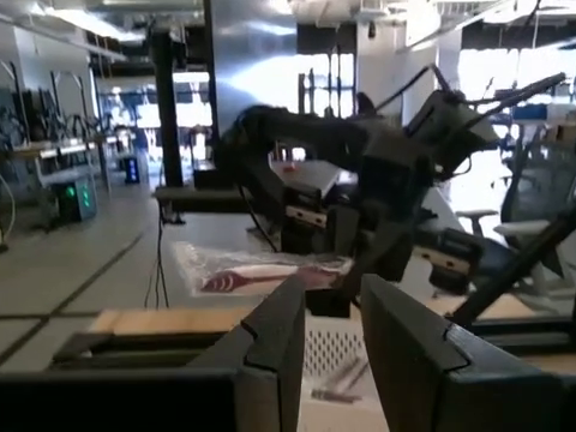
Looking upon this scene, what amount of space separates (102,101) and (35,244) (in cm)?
219.6

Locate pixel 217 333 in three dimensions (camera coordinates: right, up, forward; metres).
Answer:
(-0.104, -0.173, 0.574)

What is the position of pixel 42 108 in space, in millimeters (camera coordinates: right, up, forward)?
(-2846, 1246, 4530)

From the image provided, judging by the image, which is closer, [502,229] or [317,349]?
[317,349]

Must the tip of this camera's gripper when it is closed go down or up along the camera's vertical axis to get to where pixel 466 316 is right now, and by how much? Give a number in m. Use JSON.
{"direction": "down", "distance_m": 0.113}

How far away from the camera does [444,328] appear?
0.236 feet

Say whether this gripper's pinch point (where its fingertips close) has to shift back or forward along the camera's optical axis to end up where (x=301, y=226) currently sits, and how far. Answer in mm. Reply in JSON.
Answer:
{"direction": "forward", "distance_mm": 282}

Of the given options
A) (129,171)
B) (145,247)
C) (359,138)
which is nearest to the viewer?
(359,138)

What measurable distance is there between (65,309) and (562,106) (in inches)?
204.04

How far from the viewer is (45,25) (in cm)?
479.5

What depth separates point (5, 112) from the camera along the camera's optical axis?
4.078 metres

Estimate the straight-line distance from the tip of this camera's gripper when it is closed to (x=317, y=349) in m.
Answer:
0.373

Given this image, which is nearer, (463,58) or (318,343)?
(318,343)

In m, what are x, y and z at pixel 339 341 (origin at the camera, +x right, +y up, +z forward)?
(0.060, -0.148, 0.455)

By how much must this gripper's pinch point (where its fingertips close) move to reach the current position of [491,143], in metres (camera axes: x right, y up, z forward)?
(0.171, 0.085, 0.235)

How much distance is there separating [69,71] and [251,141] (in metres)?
5.455

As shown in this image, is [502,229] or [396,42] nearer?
[502,229]

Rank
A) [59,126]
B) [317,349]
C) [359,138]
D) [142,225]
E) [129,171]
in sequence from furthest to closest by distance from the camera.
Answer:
[129,171], [59,126], [142,225], [317,349], [359,138]

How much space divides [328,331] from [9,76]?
18.170ft

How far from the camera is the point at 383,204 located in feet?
1.129

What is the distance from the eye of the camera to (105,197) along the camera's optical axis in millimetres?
5362

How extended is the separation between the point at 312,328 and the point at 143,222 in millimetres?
4230

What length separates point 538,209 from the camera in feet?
6.276

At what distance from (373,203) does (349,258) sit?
0.060 metres

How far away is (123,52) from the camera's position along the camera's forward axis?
5.128 metres

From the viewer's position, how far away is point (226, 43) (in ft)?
2.826

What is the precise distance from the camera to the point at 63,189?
4.273 meters
